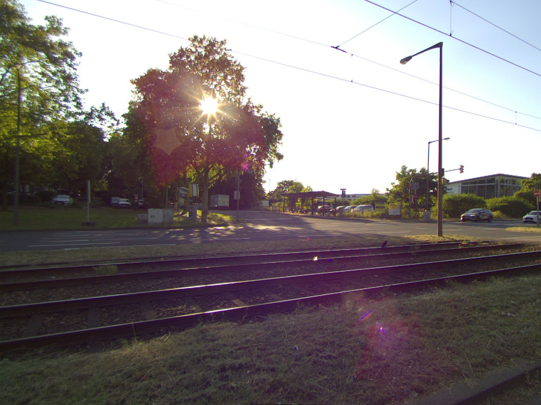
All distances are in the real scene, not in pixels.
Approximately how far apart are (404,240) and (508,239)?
5325 mm

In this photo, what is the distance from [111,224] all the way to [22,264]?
17.4m

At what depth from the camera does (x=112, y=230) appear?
67.2 ft

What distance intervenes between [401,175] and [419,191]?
392 cm

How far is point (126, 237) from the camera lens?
15.7 meters

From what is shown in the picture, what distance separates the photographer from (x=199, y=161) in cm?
3906

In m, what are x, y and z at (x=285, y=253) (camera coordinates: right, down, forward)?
(0.48, 1.59, 10.71)

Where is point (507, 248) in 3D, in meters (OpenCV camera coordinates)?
(9.07, 1.71, 12.36)

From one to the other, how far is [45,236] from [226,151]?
21.9 meters

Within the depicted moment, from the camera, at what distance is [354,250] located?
1187cm

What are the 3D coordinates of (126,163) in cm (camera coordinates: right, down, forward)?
(-2030, -525, 4811)

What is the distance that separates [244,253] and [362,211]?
1449 inches

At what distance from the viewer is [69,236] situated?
16.2 m

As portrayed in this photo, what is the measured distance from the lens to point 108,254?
30.6 ft

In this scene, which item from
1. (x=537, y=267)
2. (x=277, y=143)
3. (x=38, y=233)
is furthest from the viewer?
(x=277, y=143)

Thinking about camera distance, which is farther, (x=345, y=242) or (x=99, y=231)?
(x=99, y=231)

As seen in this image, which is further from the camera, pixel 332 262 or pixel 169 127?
pixel 169 127

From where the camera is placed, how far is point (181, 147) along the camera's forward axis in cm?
2997

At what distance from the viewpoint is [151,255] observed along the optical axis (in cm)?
953

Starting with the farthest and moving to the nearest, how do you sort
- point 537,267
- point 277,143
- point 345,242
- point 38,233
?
point 277,143 > point 38,233 > point 345,242 > point 537,267

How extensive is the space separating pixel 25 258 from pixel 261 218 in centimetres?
2959

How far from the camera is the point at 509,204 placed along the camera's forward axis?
55.5m

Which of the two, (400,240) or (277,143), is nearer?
(400,240)
